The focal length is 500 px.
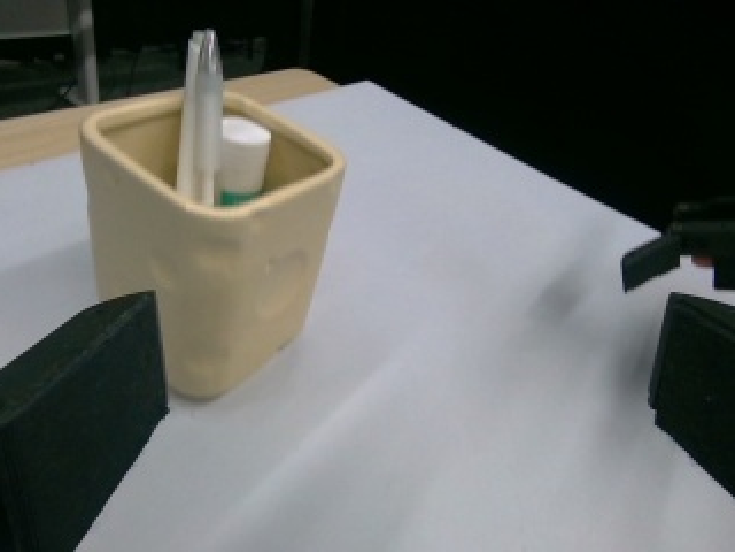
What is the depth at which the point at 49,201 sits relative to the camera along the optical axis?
307 mm

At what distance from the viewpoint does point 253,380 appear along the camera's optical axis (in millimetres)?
251

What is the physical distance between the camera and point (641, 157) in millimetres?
1131

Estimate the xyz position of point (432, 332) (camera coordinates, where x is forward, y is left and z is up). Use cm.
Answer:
(31.2, -4.1, -3.5)

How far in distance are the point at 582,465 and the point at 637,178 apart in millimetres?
1071

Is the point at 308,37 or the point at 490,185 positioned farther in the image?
the point at 308,37

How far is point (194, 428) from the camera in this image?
224mm

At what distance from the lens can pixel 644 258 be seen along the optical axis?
30.0 centimetres

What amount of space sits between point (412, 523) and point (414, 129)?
0.41 m

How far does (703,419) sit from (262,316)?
170 mm

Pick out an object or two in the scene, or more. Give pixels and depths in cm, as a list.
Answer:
- pen [200, 109]: 20.6 cm

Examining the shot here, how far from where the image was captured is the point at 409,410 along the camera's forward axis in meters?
0.26

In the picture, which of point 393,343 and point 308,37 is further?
point 308,37

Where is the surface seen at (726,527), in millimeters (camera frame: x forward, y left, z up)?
(260, -188, -132)

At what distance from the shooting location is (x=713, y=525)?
0.852 feet

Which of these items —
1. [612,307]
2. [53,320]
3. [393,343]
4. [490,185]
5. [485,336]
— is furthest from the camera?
[490,185]

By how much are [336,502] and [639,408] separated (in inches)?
8.12

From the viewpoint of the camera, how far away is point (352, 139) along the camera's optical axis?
479 millimetres
